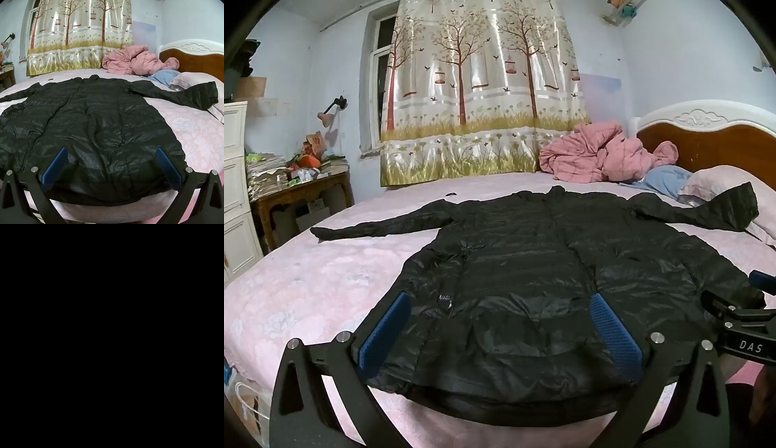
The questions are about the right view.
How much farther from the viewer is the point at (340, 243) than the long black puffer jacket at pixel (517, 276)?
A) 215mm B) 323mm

A) 215mm

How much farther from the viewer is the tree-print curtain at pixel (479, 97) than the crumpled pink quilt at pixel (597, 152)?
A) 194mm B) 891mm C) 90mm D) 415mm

A) 194mm

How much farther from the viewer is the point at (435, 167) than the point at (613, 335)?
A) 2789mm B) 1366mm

B) 1366mm

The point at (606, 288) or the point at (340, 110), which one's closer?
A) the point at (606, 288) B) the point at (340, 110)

A) the point at (606, 288)

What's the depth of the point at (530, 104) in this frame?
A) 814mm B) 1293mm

B) 1293mm

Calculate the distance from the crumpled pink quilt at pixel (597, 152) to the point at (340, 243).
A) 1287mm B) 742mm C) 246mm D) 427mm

A) 1287mm

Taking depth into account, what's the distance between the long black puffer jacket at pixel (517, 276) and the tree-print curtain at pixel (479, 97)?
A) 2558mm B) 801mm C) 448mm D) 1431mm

D) 1431mm

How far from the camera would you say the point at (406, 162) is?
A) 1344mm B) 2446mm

A) 1344mm

